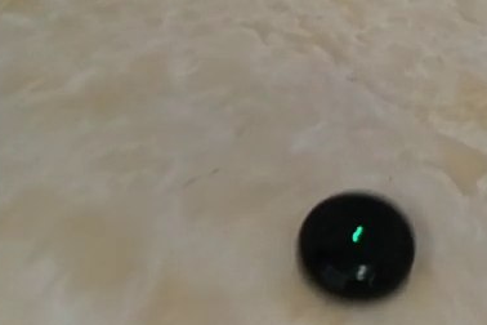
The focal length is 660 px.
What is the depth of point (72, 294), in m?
0.270
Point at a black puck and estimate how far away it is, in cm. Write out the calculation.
Location: (356, 241)
Endpoints: (299, 246), (414, 246)
Size in the image = 414 − 299 = 115 px
Physical size ≈ 4.7 cm
Distance from the camera = focal length × physical size / size in the image = 660 × 4.7 / 115 = 27.0 cm
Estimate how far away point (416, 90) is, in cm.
35.6
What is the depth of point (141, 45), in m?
0.381
